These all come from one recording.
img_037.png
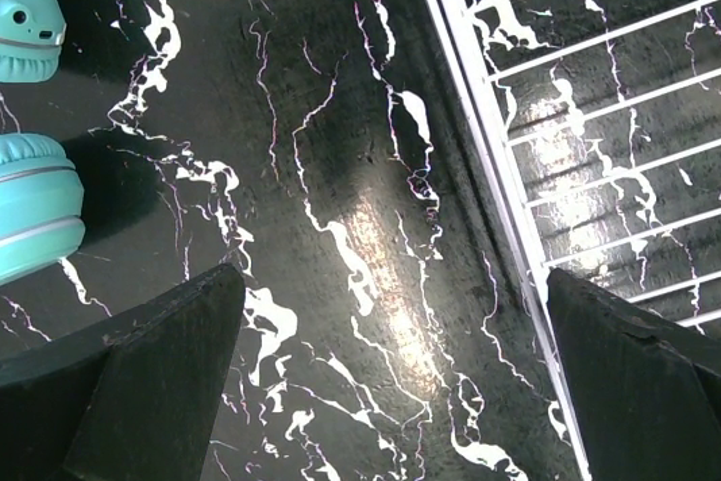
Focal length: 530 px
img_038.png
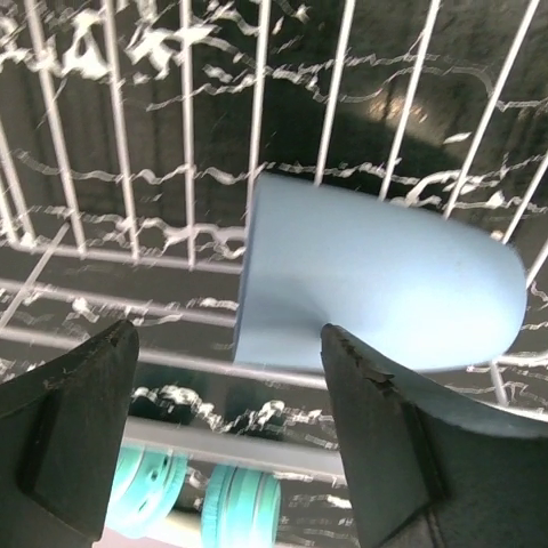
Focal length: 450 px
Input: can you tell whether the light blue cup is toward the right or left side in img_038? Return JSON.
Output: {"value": "right"}
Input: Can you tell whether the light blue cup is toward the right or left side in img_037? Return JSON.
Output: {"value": "left"}
